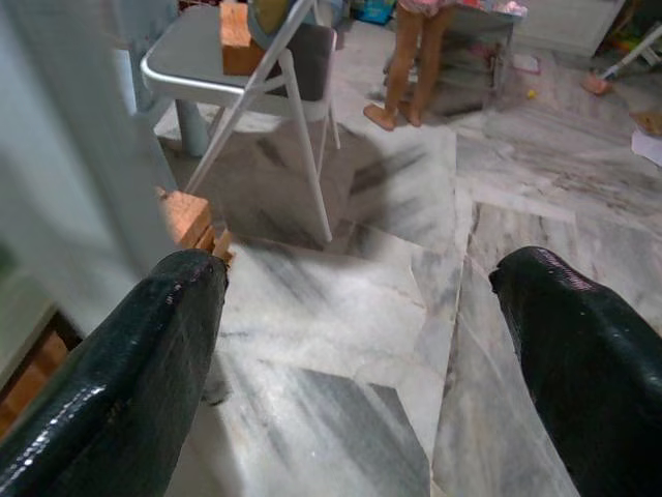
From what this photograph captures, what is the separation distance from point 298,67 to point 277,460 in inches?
30.61

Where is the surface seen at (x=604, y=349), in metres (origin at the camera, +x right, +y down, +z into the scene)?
(0.043, 0.016, 0.066)

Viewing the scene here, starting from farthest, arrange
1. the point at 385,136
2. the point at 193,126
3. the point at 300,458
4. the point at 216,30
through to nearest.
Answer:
the point at 385,136 > the point at 193,126 > the point at 216,30 > the point at 300,458

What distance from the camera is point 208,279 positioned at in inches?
3.43

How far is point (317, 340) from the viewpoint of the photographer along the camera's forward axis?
0.928 m

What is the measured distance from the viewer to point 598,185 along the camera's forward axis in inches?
54.50

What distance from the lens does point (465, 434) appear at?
2.729 ft

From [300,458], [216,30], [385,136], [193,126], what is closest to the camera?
[300,458]

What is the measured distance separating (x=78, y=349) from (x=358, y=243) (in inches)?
41.96

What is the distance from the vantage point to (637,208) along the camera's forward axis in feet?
4.360

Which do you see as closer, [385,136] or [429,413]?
[429,413]

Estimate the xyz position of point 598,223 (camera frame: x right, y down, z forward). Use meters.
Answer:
(0.805, -0.063, 1.267)

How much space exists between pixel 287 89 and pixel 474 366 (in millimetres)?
693

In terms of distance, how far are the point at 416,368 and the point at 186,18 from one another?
94.6 centimetres

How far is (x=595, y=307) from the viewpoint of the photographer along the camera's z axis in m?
0.069

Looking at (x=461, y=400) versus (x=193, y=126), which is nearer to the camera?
(x=461, y=400)

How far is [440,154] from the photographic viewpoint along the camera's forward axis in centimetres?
141.3

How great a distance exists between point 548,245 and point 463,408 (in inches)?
22.53

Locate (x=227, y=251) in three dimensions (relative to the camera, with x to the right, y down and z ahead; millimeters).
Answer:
(-253, 17, 1032)

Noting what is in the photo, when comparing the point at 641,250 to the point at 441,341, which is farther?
the point at 641,250

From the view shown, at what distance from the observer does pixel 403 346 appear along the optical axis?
36.96 inches

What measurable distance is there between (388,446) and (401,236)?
54.3cm

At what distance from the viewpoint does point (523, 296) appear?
0.300 feet
